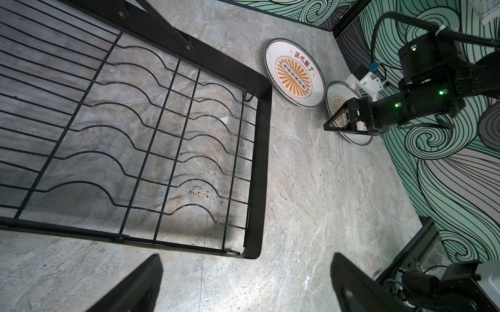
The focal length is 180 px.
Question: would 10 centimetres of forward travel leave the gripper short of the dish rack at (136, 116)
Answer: yes

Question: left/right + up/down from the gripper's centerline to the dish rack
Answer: left by 15.9 centimetres; up by 2.6 centimetres

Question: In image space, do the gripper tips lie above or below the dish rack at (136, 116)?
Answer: below

